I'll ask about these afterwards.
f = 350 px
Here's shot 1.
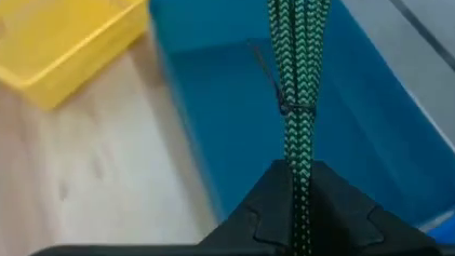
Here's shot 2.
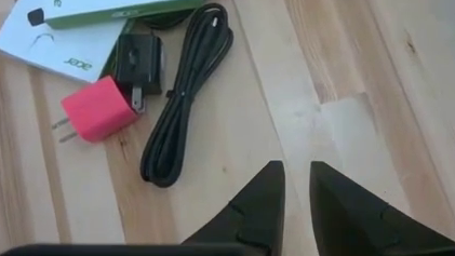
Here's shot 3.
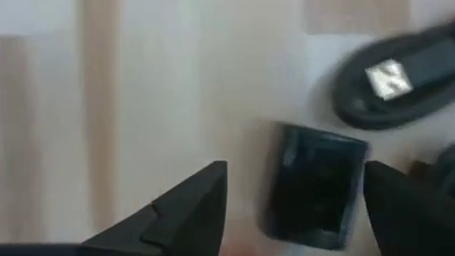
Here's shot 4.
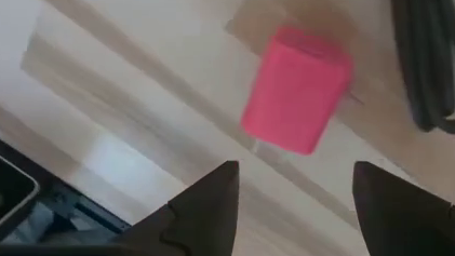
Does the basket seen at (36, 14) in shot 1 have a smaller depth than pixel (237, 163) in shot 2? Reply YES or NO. NO.
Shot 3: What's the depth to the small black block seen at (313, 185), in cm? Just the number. 13.4
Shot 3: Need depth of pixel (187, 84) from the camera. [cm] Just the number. 14.2
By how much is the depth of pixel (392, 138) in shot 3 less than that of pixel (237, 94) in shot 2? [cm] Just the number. 14.8
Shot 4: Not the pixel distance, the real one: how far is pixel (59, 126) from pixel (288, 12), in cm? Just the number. 14.2
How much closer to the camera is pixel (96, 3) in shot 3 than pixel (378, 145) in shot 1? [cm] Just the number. 18.6
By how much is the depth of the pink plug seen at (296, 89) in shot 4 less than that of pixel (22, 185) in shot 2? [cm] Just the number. 15.2
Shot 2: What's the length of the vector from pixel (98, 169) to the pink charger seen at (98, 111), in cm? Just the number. 5.0
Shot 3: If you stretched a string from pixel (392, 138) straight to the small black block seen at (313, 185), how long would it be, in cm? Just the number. 4.4
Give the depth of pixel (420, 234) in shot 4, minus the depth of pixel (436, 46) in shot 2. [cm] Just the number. -24.0
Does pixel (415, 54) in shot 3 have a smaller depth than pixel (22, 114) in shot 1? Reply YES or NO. YES.
